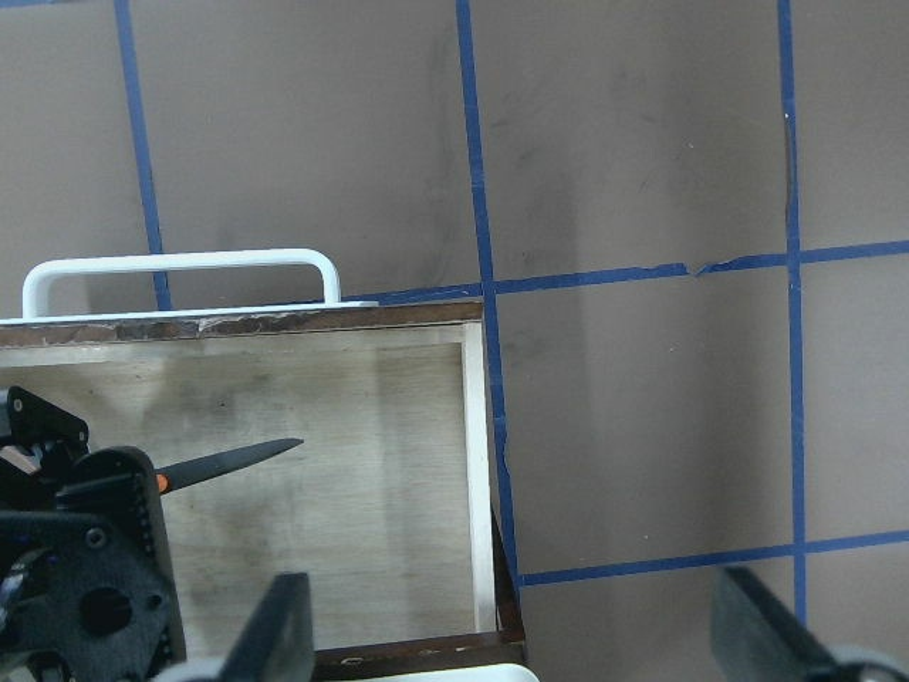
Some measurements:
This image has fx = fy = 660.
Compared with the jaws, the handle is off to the left.
